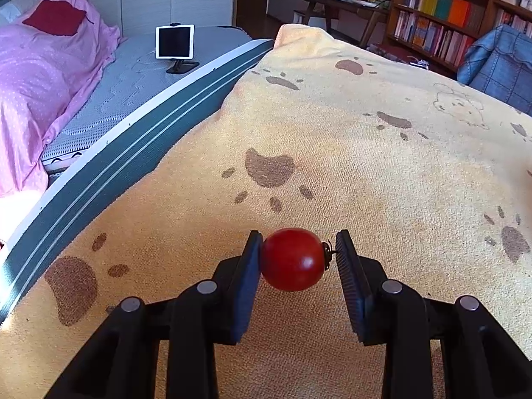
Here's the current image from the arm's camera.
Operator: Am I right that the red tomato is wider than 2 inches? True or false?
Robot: false
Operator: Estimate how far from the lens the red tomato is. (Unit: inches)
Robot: 4.0 inches
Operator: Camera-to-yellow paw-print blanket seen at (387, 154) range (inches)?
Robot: 9.1 inches
